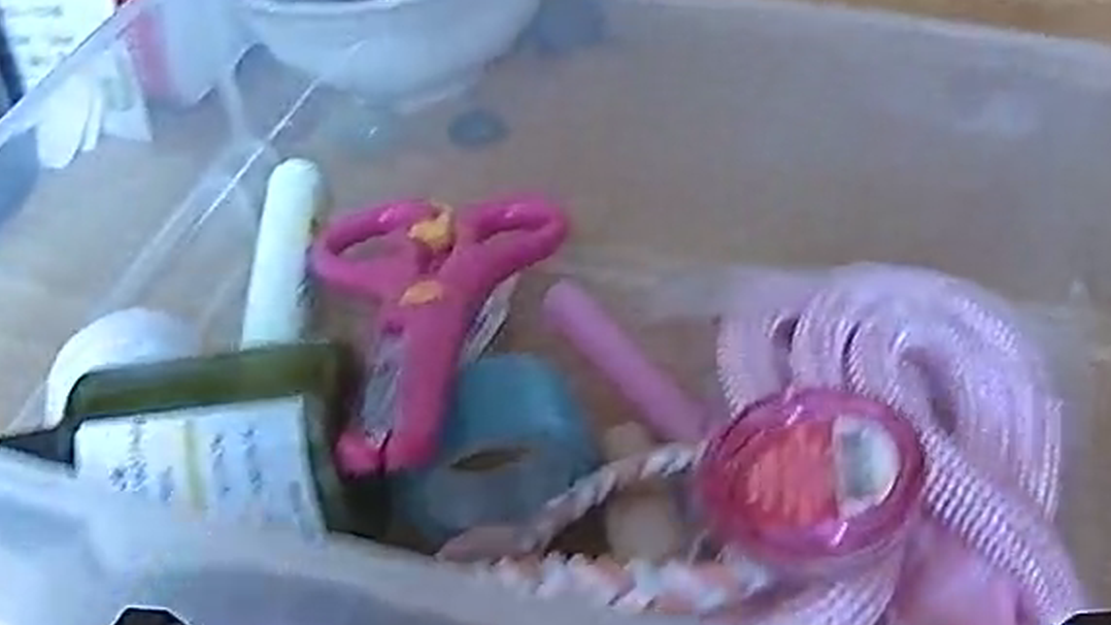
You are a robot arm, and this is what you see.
(1) Would panning the wrist camera slightly right bring the green bottle at (201, 422) nearer the image centre?
Solution: no
(2) Pulling the white tube at (278, 247) toward the side edge of the photo it's farthest from: left or right?
Solution: right
(3) If this photo were flipped horizontally, which side would the white tube at (278, 247) be on, right or left?
Solution: right
(4) Sorting by position in the frame with the highest in the image listed first, which of the white tube at (278, 247) or the green bottle at (201, 422) comes first?
Solution: the white tube
